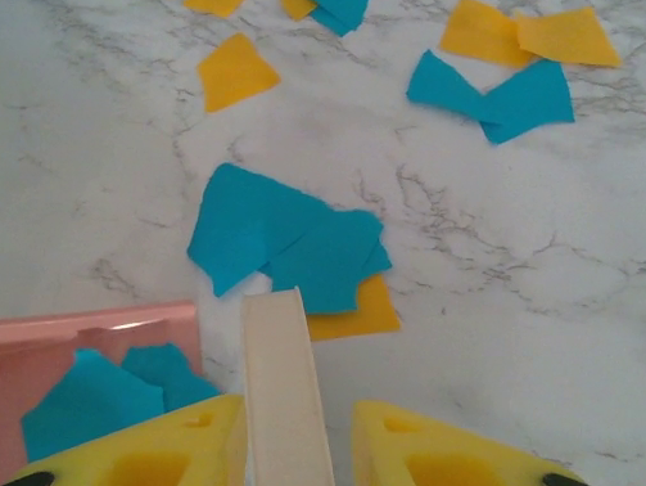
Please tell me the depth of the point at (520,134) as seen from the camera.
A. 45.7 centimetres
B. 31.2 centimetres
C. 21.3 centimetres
B

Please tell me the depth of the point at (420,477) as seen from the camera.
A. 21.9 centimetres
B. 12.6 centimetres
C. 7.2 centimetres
C

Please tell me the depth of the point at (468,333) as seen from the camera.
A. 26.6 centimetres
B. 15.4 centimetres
A

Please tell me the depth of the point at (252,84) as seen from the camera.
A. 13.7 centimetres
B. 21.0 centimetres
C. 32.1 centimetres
C

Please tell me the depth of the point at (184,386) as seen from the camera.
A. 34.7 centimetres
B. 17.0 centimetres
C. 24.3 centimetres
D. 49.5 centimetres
C

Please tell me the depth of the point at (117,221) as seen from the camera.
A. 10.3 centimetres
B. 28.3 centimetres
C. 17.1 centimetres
B

